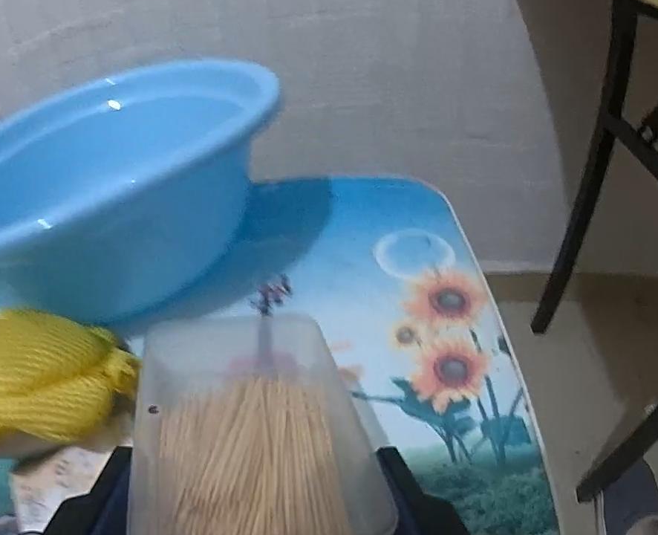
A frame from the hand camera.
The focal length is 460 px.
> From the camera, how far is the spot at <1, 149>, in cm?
Approximately 28.7 cm.
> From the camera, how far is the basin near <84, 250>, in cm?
Approximately 18.1 cm.
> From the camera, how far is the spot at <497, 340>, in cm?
Approximately 21.9 cm.
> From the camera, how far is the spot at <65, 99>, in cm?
Approximately 31.9 cm.
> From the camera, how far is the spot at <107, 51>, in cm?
Approximately 62.9 cm.
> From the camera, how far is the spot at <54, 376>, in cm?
Approximately 14.1 cm.
